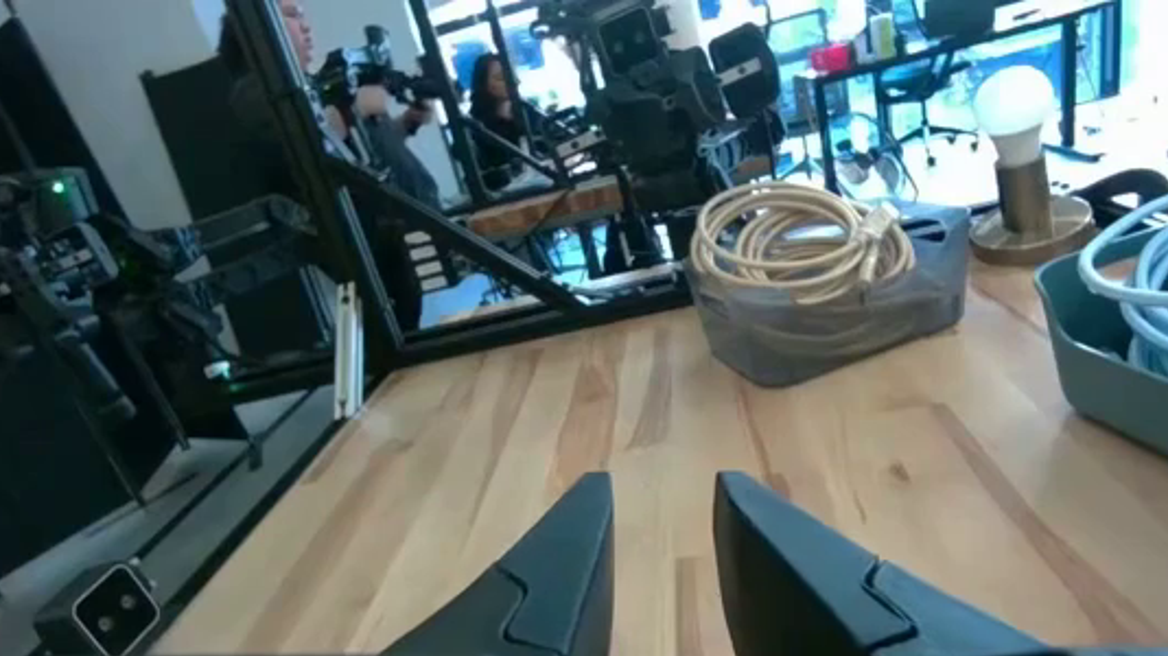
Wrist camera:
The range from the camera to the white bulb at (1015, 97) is 0.579 m.
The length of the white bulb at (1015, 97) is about 0.076 m.
